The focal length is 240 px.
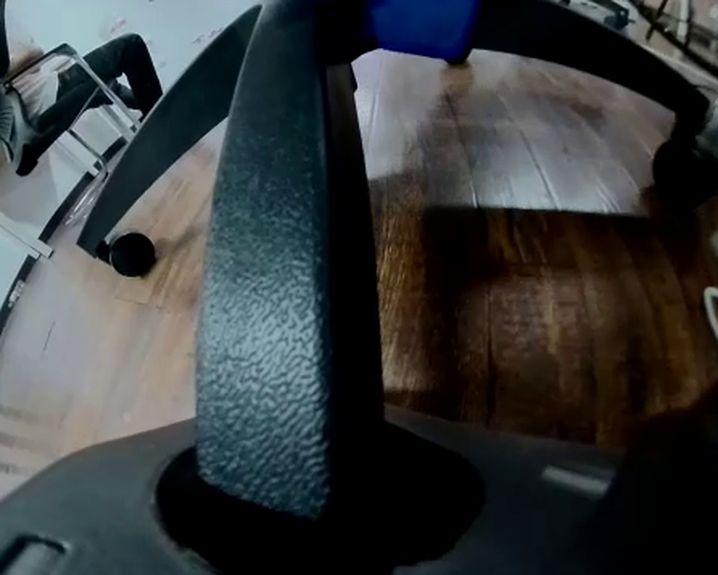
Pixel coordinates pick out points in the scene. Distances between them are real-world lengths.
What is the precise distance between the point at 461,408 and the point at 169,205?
440 mm

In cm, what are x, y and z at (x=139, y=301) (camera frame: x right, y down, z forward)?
(-25.2, 1.8, 21.1)

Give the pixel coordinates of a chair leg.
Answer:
[274, 281]

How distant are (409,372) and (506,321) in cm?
6.5

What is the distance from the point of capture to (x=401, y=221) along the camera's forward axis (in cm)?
18.4

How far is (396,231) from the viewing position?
0.593 ft

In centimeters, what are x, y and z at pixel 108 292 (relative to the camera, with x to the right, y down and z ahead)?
(-36.3, 0.9, 24.2)

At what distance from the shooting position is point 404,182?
0.662 ft

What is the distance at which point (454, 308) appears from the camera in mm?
146

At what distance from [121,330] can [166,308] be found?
0.283ft

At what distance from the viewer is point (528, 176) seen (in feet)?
0.586

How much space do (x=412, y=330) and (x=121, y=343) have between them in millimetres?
297

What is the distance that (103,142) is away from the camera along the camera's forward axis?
1287 millimetres

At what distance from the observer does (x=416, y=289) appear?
0.157m

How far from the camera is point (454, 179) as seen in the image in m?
0.192

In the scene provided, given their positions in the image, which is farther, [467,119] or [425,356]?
[467,119]

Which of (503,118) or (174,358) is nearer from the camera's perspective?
(174,358)

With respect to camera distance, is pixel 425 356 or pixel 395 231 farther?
pixel 395 231
